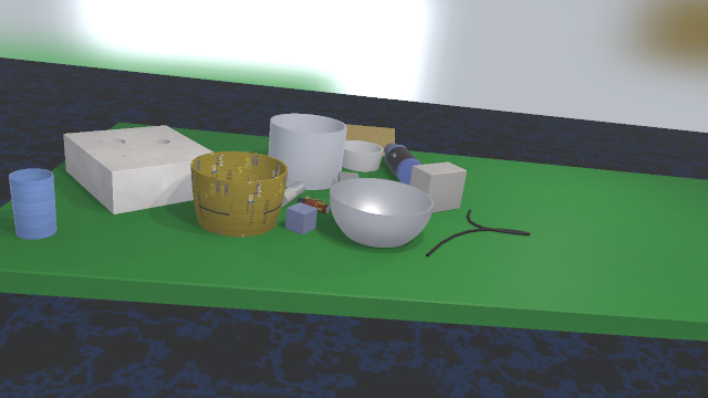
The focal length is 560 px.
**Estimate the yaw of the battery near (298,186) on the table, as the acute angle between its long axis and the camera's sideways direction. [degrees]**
71

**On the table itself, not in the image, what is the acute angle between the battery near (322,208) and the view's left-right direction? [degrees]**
22

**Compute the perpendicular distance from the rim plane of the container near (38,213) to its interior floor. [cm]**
7

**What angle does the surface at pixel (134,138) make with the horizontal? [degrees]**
0

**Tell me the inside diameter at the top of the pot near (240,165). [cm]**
12

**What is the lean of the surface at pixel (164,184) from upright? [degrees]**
0

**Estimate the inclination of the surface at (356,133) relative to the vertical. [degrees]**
45

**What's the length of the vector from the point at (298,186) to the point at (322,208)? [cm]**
7

